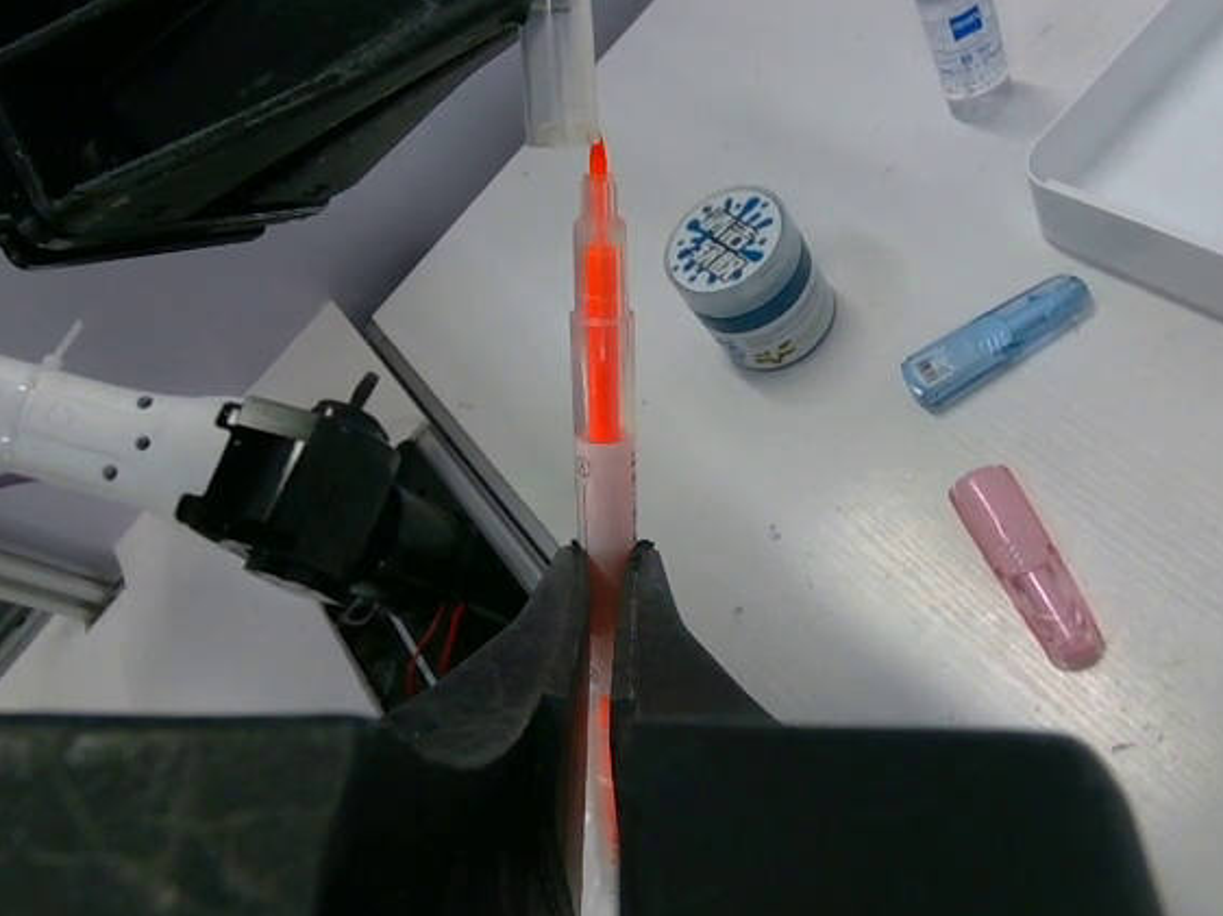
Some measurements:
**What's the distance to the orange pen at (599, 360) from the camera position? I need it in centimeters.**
That's 13.1 centimeters.

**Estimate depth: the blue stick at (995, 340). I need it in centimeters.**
Looks like 37.4 centimeters.

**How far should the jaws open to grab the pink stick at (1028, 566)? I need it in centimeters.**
My estimate is 2.6 centimeters.

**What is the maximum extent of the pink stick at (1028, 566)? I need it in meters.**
0.086 meters or so.

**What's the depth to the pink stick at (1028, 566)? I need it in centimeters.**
32.7 centimeters from the camera.

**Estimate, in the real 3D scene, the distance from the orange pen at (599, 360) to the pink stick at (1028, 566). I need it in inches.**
Estimated: 10.1 inches.

